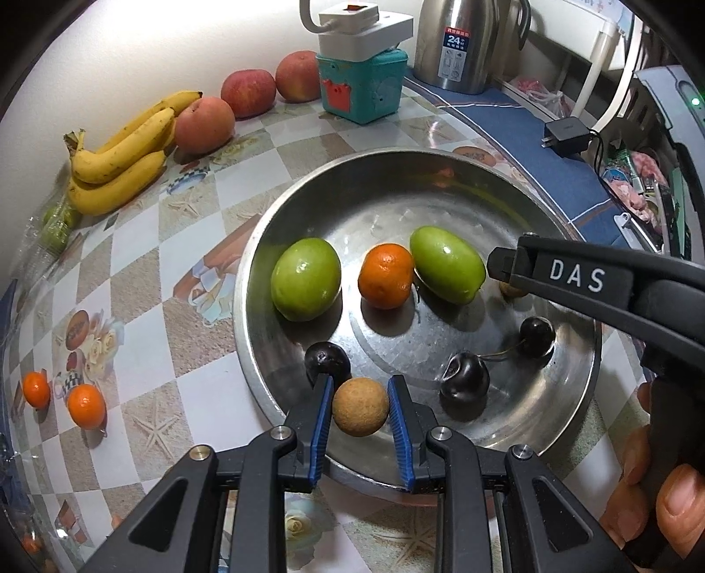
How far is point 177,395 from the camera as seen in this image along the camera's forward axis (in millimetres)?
146

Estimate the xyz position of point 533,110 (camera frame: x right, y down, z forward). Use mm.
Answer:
(320, -362, 310)

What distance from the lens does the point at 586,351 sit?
0.129 meters

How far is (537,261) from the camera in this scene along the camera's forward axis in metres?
0.071

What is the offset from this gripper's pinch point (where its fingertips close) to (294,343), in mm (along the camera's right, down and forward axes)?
(-36, -16, 25)

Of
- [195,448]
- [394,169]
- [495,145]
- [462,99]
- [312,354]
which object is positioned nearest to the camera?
[195,448]

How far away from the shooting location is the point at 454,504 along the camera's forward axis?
4.7 centimetres

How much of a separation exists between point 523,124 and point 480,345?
367 millimetres

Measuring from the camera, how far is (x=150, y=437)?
0.436 feet

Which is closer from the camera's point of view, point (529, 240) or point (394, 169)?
point (529, 240)

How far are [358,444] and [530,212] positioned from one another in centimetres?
20.3

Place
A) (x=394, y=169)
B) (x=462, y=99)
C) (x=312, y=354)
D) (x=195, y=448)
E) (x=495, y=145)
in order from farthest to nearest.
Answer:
1. (x=462, y=99)
2. (x=495, y=145)
3. (x=394, y=169)
4. (x=312, y=354)
5. (x=195, y=448)

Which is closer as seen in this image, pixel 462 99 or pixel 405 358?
pixel 405 358

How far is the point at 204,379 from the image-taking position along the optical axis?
15.0cm

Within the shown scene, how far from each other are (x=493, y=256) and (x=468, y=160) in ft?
0.314

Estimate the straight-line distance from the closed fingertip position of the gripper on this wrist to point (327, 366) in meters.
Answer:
0.016

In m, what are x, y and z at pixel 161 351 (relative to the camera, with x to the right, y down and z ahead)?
(-0.140, 0.029, 0.156)

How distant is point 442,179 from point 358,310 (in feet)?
0.417

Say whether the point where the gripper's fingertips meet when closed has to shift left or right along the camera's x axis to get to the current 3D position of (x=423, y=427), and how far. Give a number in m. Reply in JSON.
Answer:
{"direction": "right", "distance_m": 0.022}

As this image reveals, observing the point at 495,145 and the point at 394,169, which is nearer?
the point at 394,169

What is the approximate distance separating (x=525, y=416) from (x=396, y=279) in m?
0.118

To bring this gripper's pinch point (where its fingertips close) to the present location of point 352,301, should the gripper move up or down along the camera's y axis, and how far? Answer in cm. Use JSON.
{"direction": "up", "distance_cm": 4.0}

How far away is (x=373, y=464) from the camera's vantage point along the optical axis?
0.380 feet

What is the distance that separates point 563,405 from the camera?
12.1cm

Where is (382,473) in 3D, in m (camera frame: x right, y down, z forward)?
(0.012, 0.077, 0.111)

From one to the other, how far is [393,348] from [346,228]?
9.1cm

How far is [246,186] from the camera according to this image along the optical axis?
0.684ft
